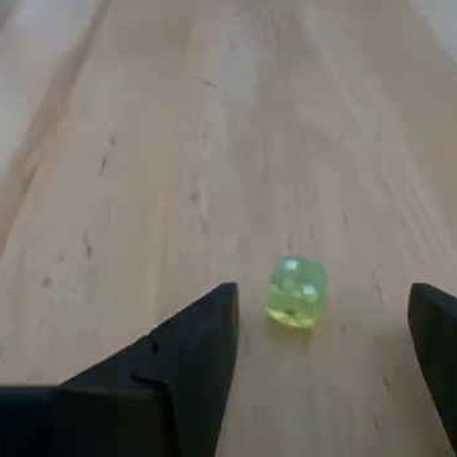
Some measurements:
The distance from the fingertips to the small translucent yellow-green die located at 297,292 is 9 millimeters.
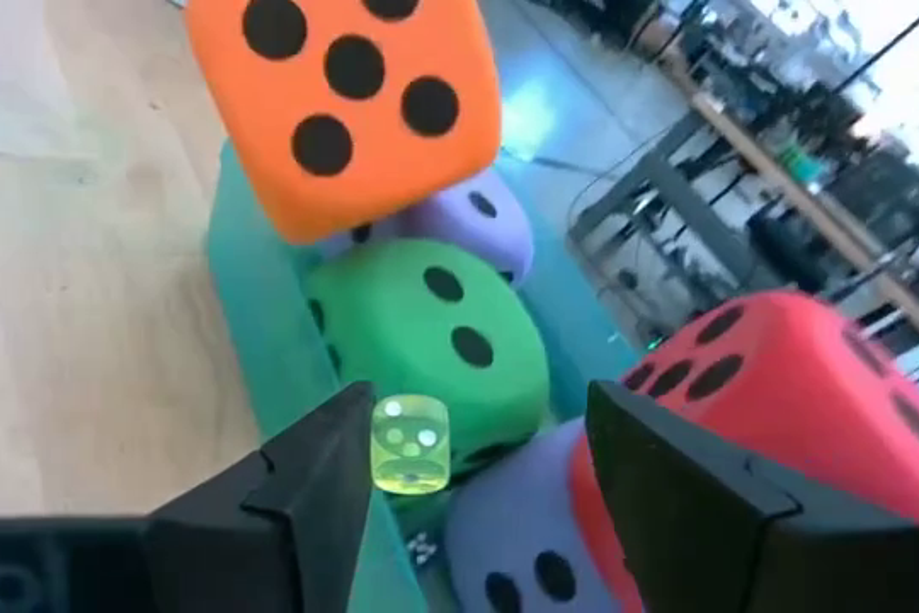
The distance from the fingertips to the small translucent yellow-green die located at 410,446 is 16 millimeters.
